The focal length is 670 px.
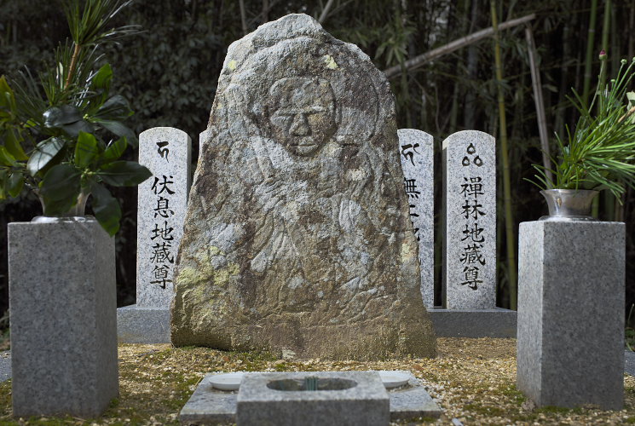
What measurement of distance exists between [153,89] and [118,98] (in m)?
3.90

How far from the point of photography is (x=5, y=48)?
621 centimetres

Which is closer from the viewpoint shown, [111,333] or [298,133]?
[111,333]

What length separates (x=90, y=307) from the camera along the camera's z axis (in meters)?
2.49

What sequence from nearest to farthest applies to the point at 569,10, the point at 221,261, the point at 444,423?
the point at 444,423, the point at 221,261, the point at 569,10

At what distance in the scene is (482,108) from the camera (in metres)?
6.45

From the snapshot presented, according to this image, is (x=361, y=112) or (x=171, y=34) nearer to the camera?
(x=361, y=112)

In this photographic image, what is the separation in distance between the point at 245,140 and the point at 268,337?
1072mm

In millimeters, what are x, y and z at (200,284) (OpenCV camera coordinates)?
(-625, 381, 3592)

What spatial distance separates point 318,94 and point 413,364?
4.98 ft

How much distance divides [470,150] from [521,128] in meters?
1.49

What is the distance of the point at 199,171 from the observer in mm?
3639

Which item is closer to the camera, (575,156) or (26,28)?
(575,156)

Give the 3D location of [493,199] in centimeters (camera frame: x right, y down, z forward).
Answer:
(131, -10, 501)

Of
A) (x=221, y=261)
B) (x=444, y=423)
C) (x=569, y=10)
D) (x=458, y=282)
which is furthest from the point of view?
(x=569, y=10)

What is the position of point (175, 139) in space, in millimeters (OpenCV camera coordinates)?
(-1059, -549, 4992)

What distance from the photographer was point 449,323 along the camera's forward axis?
4859mm

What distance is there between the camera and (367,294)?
141 inches

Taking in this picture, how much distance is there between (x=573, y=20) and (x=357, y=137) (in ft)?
11.7

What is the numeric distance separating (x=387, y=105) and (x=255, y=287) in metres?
1.24

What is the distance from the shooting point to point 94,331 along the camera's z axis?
2494mm

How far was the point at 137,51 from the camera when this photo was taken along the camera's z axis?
6.32 metres

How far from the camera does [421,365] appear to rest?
3.39 meters
